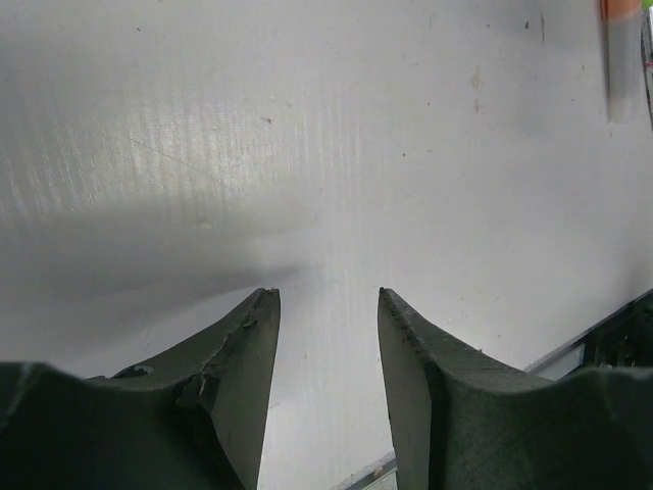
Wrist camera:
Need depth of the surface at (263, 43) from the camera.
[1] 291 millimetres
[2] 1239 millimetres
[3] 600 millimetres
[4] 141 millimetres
4
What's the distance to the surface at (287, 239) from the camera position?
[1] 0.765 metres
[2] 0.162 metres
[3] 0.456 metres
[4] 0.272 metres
2
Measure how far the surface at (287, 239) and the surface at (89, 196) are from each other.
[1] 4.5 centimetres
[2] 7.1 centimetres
2
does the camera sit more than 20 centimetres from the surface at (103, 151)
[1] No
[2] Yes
1
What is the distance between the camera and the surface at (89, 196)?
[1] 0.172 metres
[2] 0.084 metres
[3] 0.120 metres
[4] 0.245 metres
3
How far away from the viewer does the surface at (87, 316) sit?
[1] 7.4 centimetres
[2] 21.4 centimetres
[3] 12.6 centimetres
3
